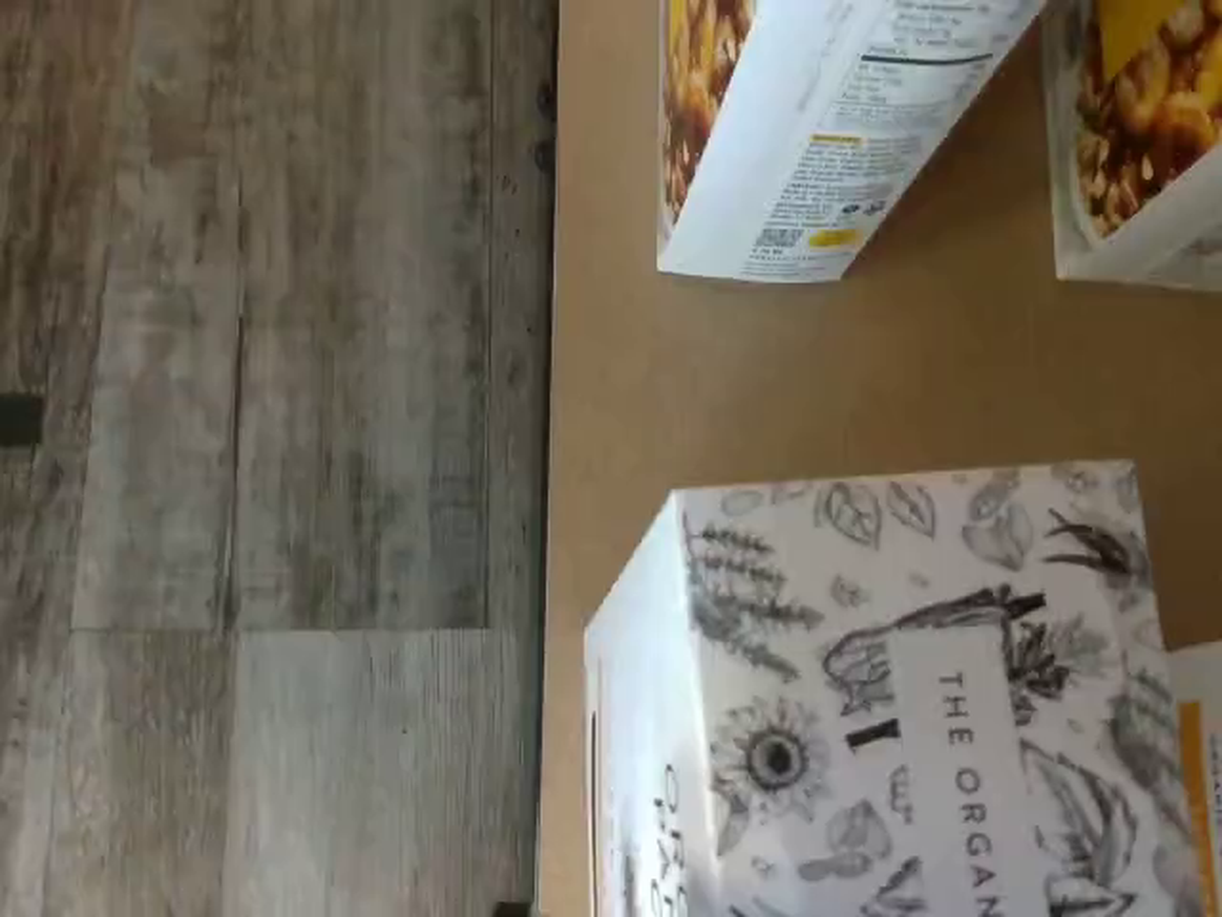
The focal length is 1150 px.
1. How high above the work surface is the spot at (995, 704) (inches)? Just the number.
7.3
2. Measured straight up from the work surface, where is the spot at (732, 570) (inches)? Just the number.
7.2
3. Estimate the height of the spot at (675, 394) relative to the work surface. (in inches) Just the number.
0.0
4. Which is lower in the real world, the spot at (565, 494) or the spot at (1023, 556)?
spot at (565, 494)
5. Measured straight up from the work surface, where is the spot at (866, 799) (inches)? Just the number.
7.3
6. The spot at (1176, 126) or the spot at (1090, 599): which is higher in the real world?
spot at (1090, 599)
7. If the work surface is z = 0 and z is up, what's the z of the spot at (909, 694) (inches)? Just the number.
7.3
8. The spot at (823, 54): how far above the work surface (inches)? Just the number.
4.8
